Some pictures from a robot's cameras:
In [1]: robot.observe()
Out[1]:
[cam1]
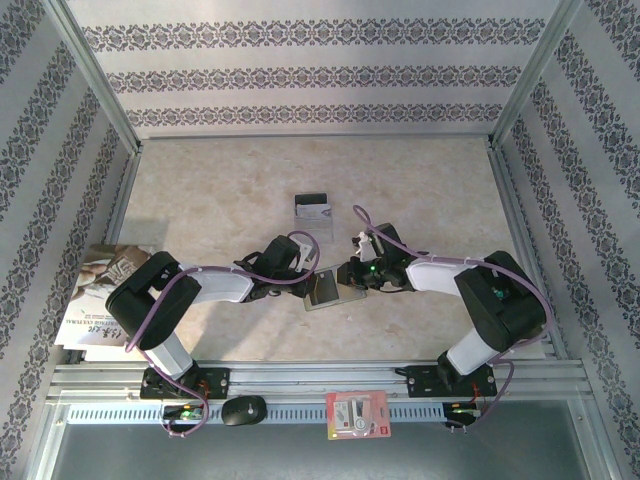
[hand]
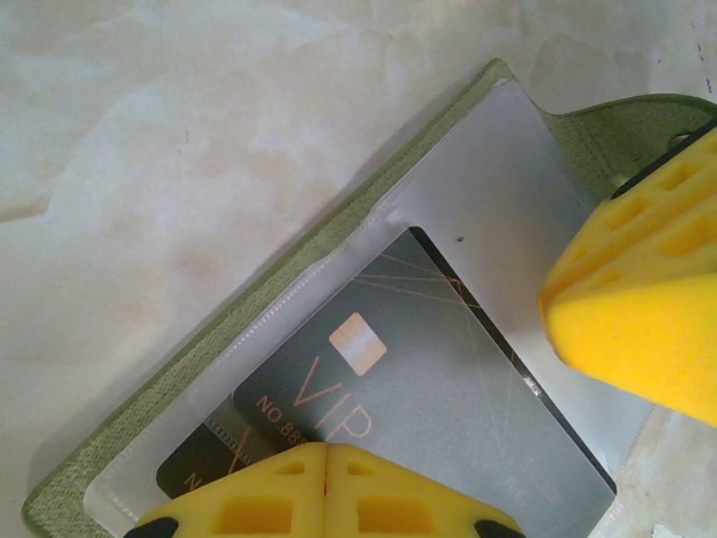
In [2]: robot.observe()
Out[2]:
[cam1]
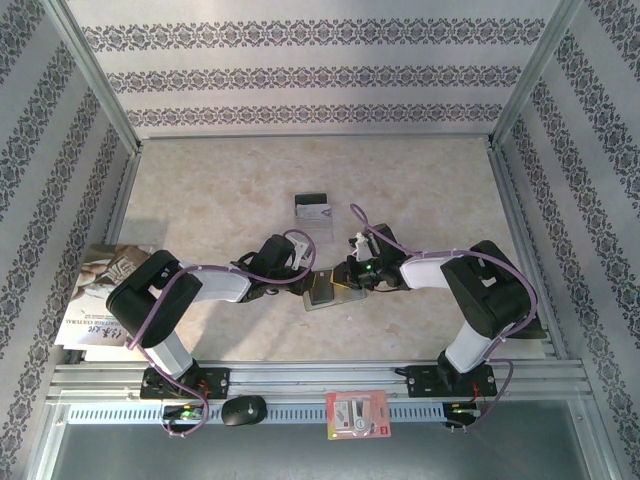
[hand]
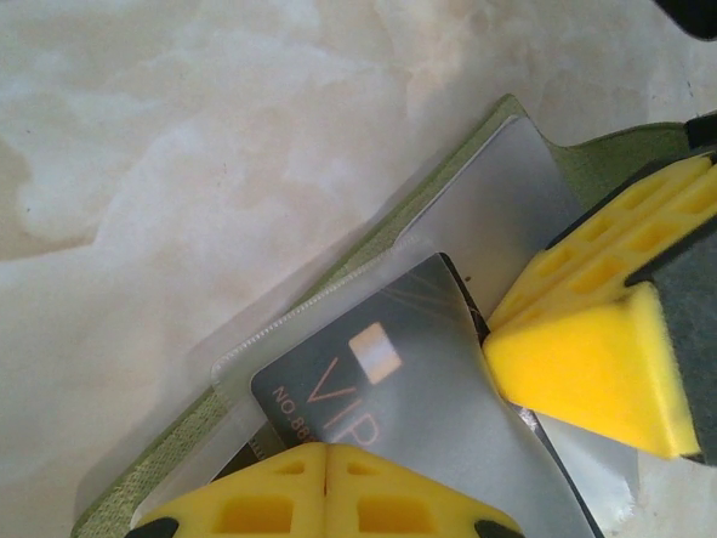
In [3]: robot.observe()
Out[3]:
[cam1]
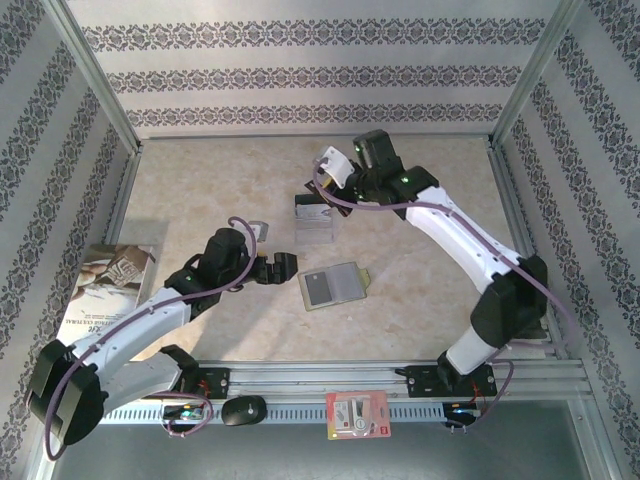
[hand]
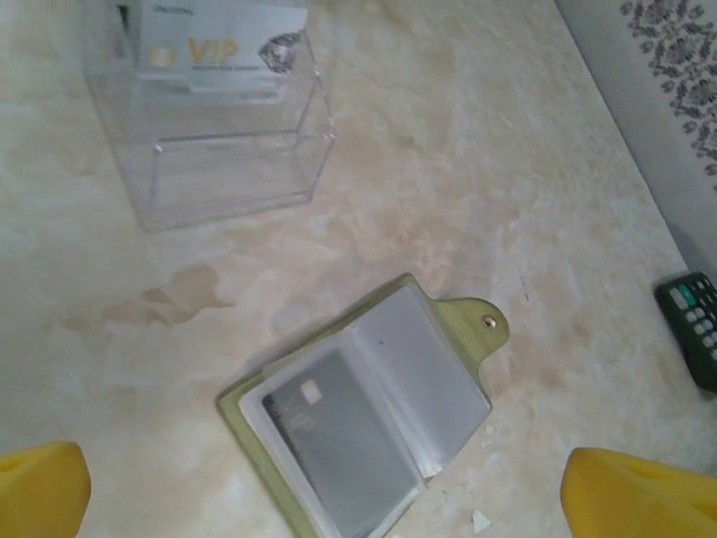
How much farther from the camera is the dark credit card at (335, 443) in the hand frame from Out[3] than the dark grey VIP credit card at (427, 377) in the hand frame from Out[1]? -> 13.6 cm
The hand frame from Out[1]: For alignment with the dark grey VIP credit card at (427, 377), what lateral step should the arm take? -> Right 2.2 cm
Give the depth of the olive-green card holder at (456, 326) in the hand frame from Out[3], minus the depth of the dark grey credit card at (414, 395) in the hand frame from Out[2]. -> 22.2 cm
